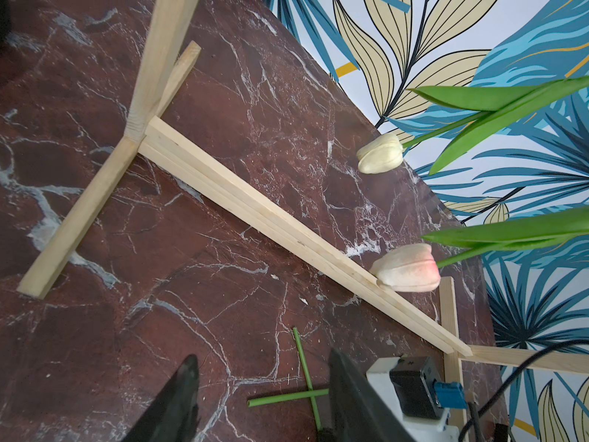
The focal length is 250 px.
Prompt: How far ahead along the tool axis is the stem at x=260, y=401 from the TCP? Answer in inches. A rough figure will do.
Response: ~3 inches

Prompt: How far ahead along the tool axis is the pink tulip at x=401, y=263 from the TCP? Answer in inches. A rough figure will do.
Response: ~5 inches

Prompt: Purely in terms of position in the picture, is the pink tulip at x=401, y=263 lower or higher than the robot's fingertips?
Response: Higher

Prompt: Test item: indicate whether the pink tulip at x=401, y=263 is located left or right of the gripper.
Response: Right

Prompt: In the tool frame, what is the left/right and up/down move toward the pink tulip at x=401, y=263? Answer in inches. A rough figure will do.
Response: 5 inches right and 2 inches down

